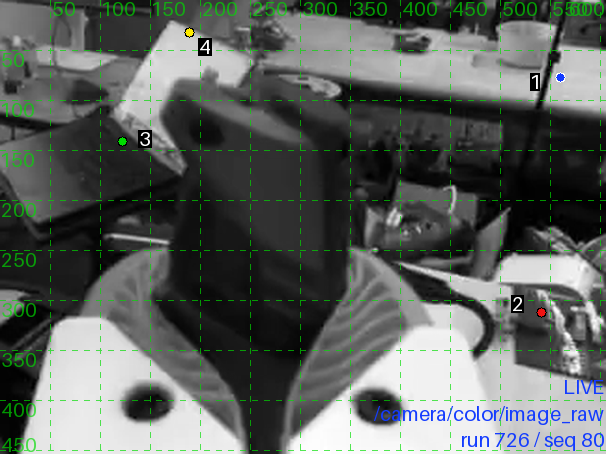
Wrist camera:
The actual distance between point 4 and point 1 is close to 60.4 in.
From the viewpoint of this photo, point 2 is 31.8 in away.
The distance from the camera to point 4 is 46.2 in.
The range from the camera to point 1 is 90.6 in.
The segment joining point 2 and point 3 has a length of 29.0 in.
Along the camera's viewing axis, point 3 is 46.3 in out.
